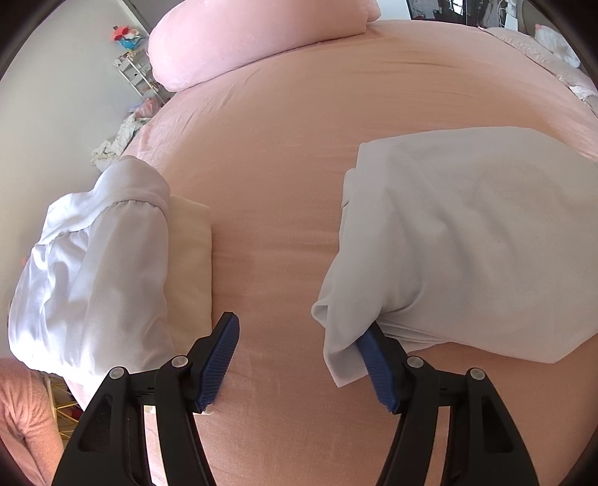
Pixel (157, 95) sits 1483 mm from the camera.
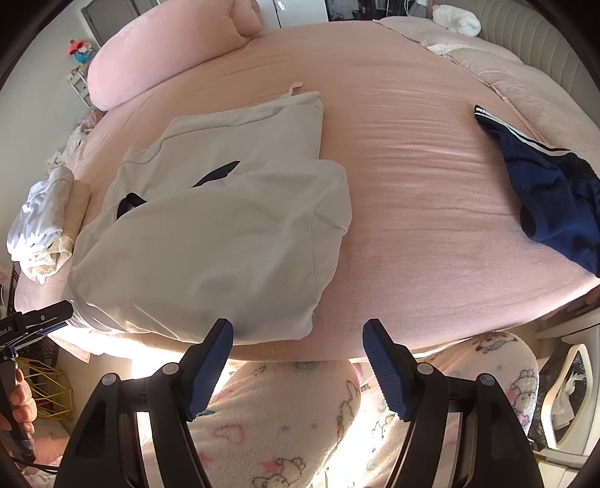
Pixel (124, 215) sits 158 mm from the camera.
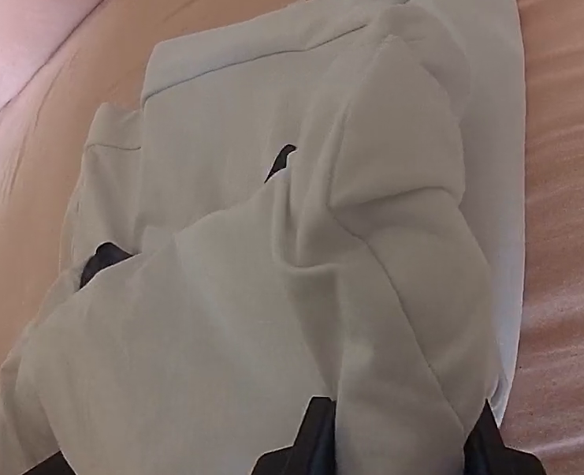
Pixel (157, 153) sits 271 mm from the camera.
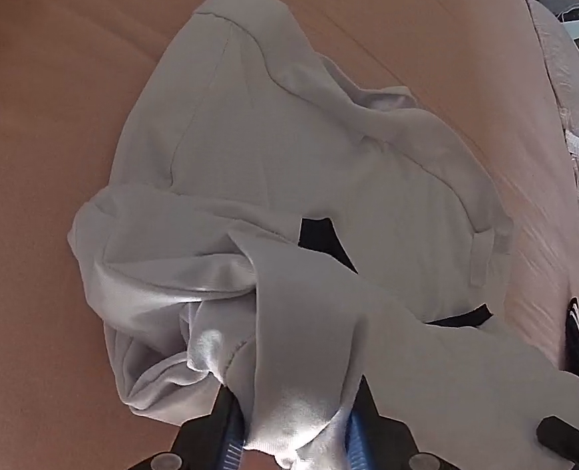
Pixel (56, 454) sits 141 mm from the camera.
